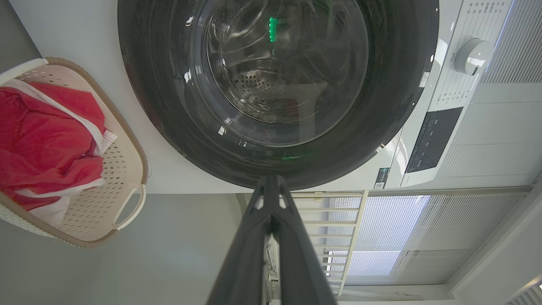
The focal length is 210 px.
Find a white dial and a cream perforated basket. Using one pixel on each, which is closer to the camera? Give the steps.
White dial: at (475, 54), depth ≈ 31.9 cm
Cream perforated basket: at (91, 225), depth ≈ 41.7 cm
Compare the depths: 31.9 < 41.7
Closer to the camera: white dial
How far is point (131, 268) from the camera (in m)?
0.608
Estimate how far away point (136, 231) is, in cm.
62.6
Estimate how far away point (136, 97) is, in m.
0.380
